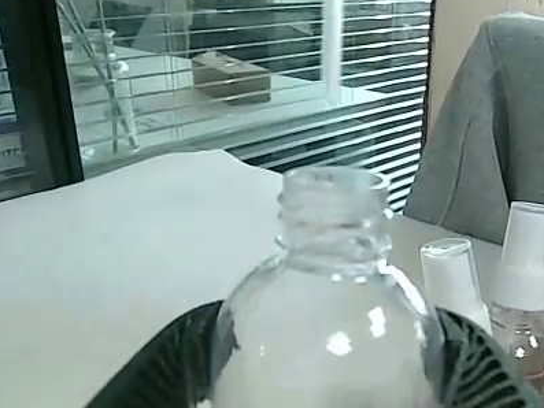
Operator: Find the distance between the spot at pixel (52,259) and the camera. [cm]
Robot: 55.3 cm
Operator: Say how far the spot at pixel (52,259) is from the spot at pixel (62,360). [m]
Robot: 0.154 m
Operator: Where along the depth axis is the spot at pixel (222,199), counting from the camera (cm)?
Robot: 67.7 cm
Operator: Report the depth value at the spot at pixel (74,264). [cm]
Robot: 54.4 cm
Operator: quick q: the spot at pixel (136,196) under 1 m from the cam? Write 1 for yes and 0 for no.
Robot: 1
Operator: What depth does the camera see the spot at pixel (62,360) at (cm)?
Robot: 41.9 cm
